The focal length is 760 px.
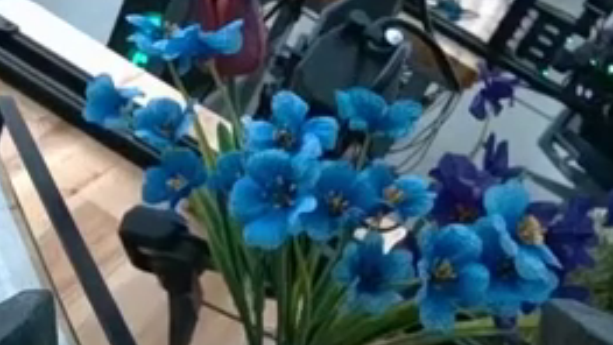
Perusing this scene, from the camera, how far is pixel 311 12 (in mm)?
1684

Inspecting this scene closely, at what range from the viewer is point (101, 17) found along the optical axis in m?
2.98

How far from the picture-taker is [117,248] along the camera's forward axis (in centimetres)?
62.5

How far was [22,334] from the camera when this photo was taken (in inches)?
3.50

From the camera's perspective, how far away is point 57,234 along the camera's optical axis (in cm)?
36.4

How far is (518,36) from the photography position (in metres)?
2.05

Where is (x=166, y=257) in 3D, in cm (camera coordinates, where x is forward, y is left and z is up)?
(46.3, 8.8, -5.3)

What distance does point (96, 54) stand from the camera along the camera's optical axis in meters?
0.85

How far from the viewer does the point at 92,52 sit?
0.86 metres

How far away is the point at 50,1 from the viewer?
2878 mm
